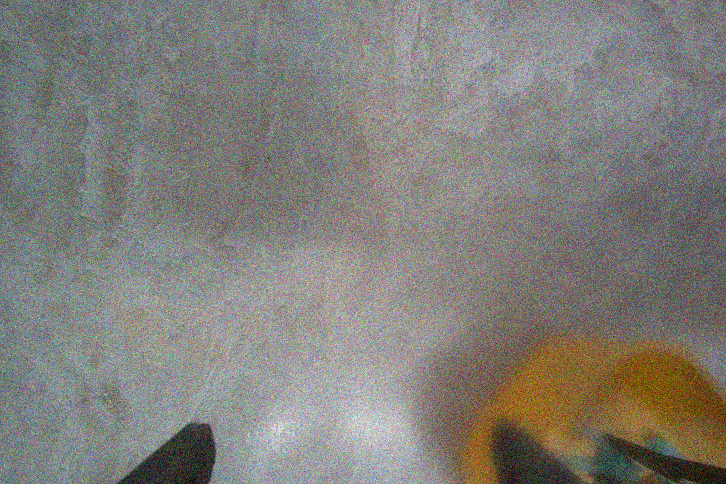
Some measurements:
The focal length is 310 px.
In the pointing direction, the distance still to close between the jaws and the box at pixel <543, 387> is 0.072 metres.
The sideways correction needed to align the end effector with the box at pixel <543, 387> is 0.116 metres right.
